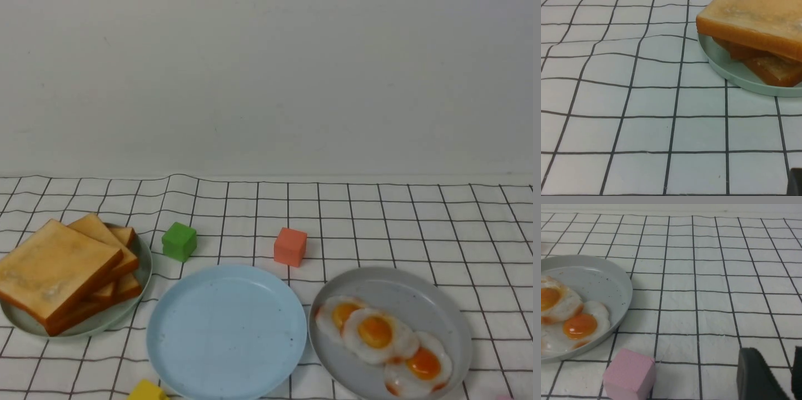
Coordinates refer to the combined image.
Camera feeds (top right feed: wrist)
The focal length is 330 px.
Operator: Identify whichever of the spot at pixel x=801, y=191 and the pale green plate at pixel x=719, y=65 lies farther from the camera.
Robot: The pale green plate at pixel x=719, y=65.
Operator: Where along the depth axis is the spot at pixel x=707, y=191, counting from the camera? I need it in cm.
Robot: 24.5 centimeters.
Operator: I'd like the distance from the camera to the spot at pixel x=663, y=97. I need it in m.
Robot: 0.322 meters.
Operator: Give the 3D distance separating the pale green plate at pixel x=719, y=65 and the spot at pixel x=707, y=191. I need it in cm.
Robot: 14.7 centimeters.
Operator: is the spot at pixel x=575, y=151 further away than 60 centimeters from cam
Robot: No.
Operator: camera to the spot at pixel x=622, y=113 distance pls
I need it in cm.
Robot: 31.3 centimeters.
